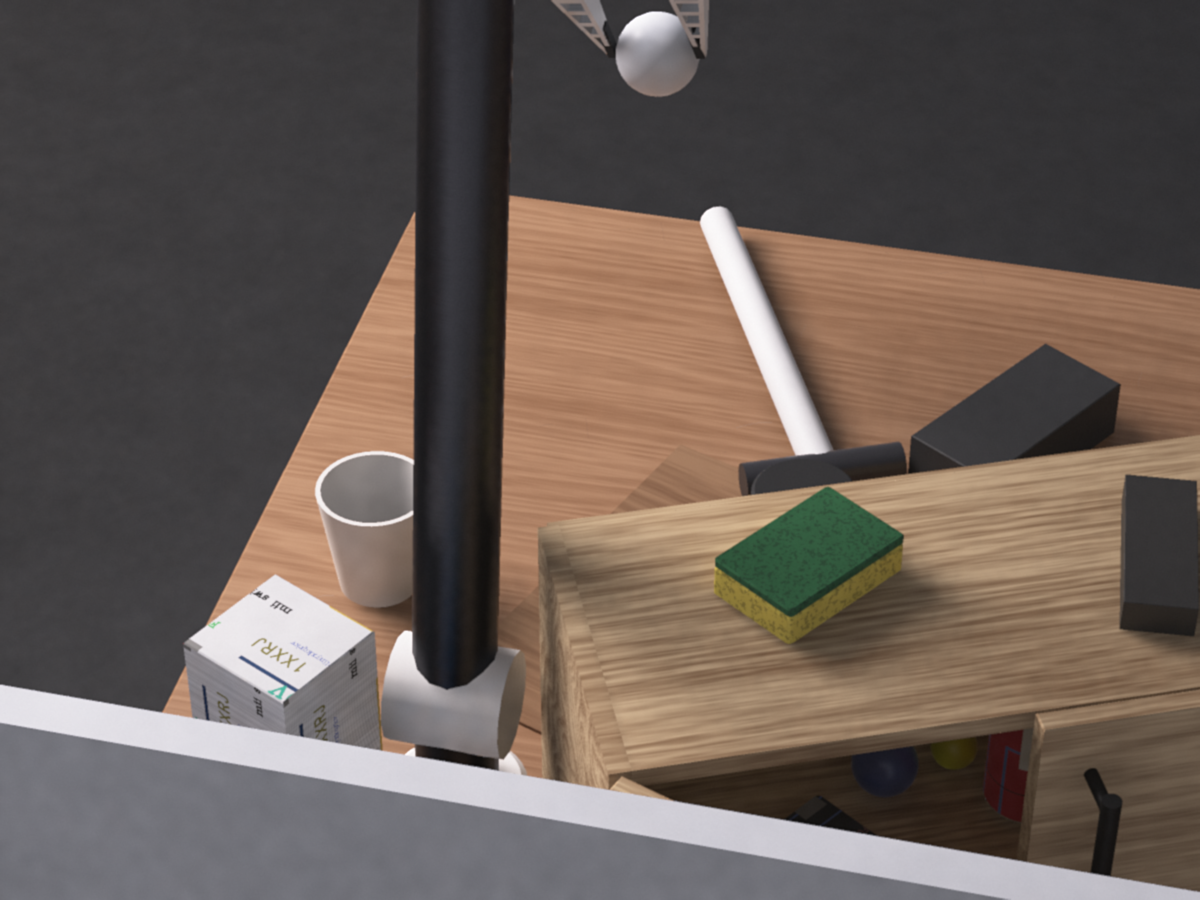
Estimate the camera's range to the ball near 886,770. In metres, please. Answer in JSON.
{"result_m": 1.72}
How far do you reckon the block near 1159,555 is from the box near 1022,416 (metres)? Answer in JSON.
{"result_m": 0.41}
Estimate, in the real 3D scene, the distance from point 1193,789 to the ball near 886,770. In metres, please. Answer in JSON.
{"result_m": 0.22}
Could you estimate how far the block near 1159,555 is from the camera (metres)? Answer in JSON.
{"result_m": 1.58}
Point 37,631 vs point 671,334: is the first one nearer the camera? Answer in JSON.
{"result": false}
please estimate depth for the box near 1022,416
In metres, please. Answer in JSON.
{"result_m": 1.98}
